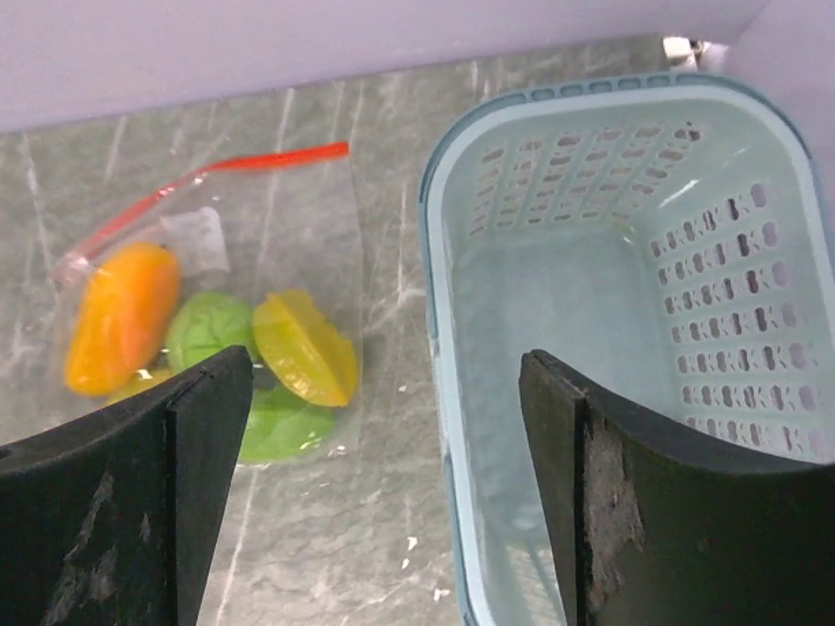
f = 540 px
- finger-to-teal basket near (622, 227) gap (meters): 0.341
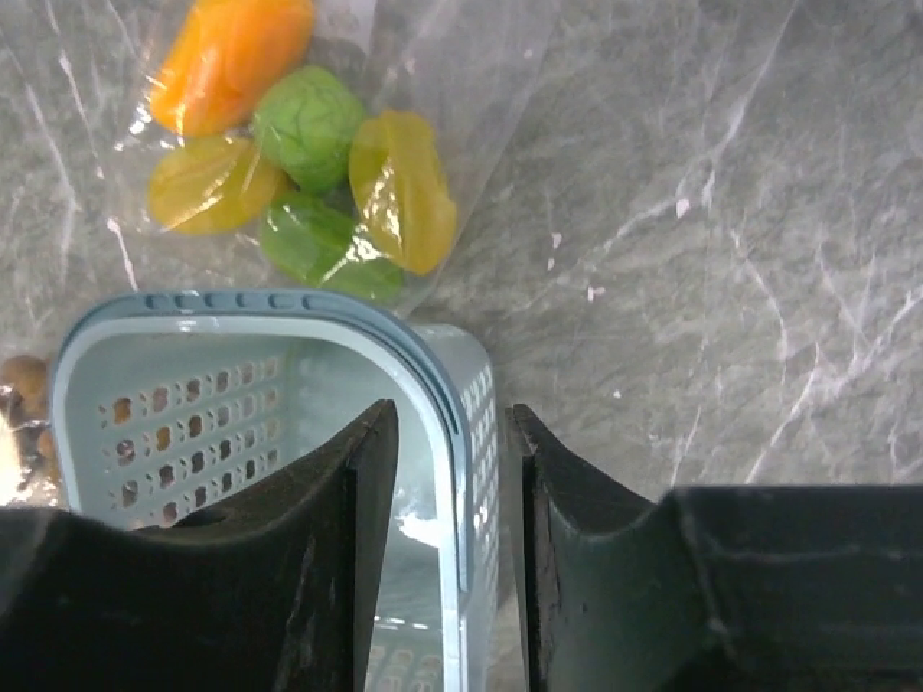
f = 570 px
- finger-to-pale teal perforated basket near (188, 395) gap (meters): 0.237
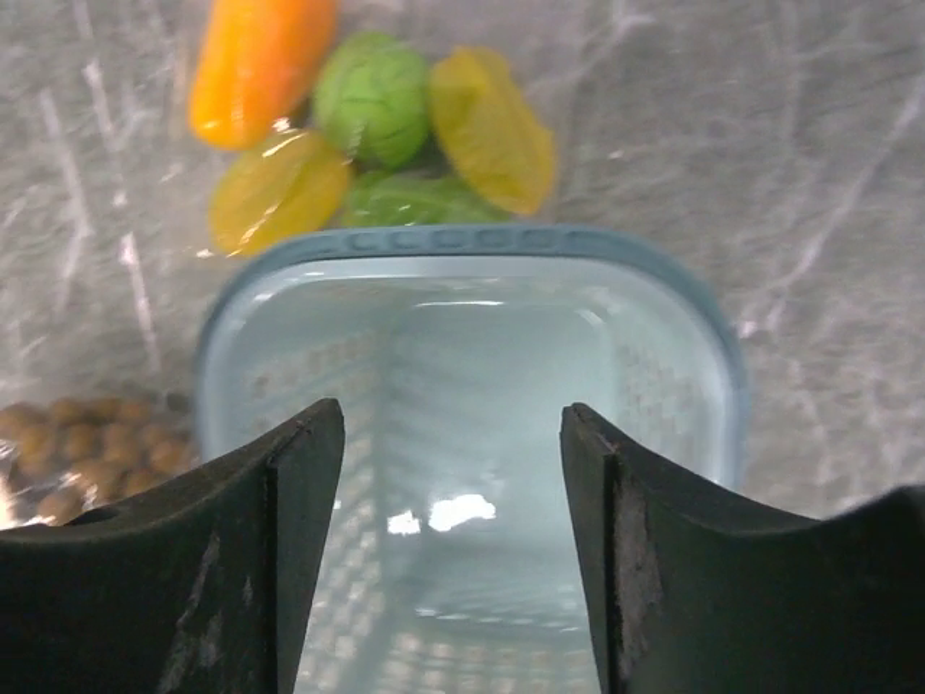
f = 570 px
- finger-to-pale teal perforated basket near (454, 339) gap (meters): 0.226
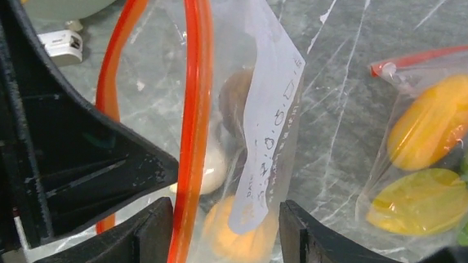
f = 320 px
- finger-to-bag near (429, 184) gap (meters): 0.246
